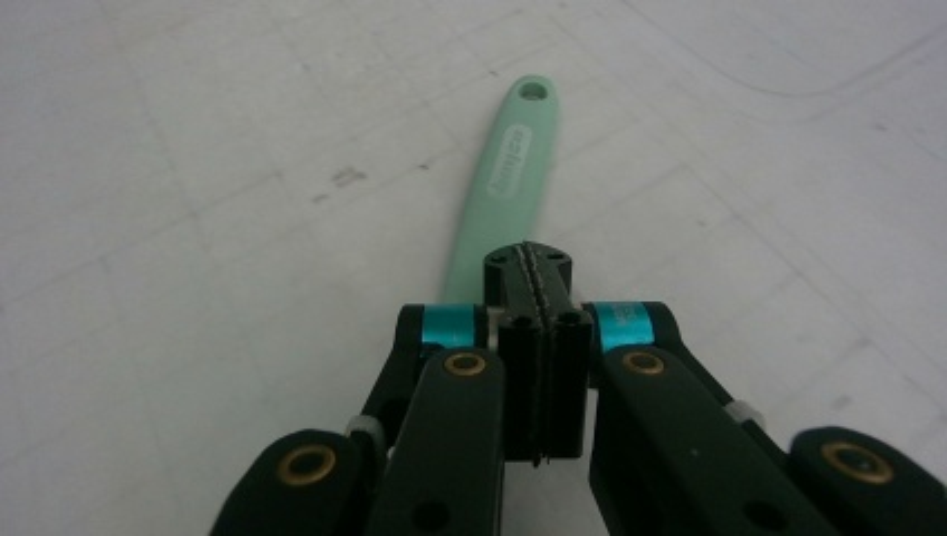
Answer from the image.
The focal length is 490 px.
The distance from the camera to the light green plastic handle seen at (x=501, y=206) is 4.8 inches.
